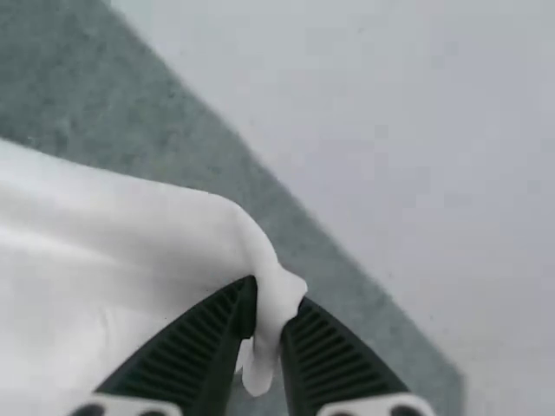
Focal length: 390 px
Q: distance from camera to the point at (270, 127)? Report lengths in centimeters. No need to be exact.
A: 28 cm or so.
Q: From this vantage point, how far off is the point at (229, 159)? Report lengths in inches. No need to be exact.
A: About 11 in.
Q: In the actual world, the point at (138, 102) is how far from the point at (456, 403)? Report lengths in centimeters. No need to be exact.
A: That's roughly 44 cm.
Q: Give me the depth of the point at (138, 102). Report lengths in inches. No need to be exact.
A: Around 9 in.
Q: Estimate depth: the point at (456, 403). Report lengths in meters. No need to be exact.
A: It's roughly 0.43 m from the lens.
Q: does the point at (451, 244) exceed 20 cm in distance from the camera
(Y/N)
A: Y
